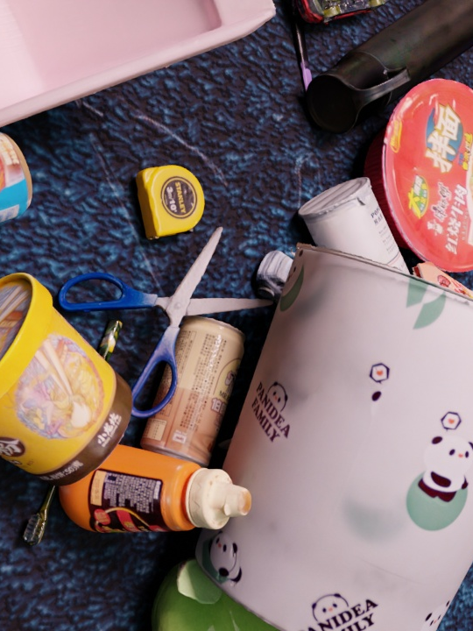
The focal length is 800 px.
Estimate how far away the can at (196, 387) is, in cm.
65.9
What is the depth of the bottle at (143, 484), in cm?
58.1
